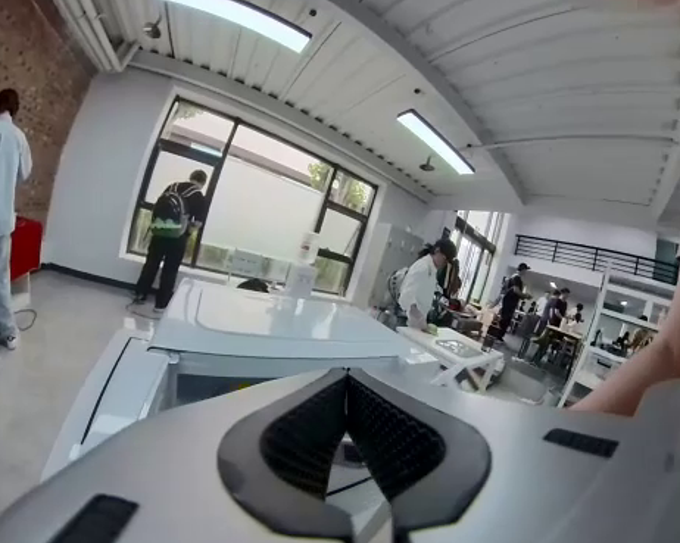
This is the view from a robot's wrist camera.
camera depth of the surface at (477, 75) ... 1.272 m
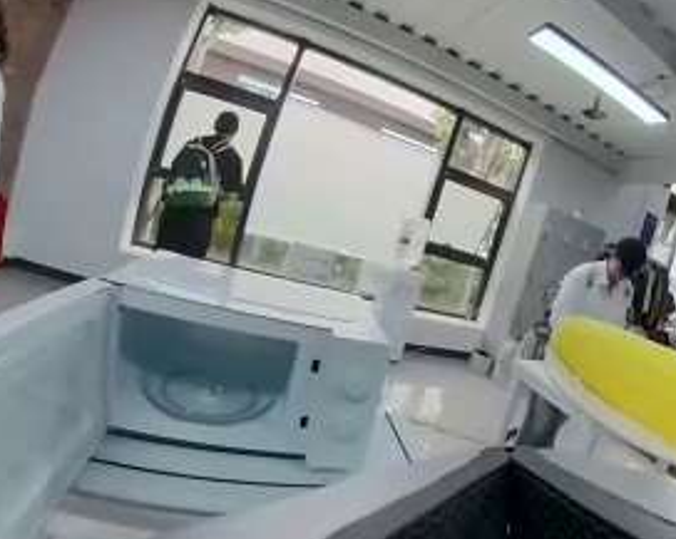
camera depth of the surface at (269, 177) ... 3.722 m
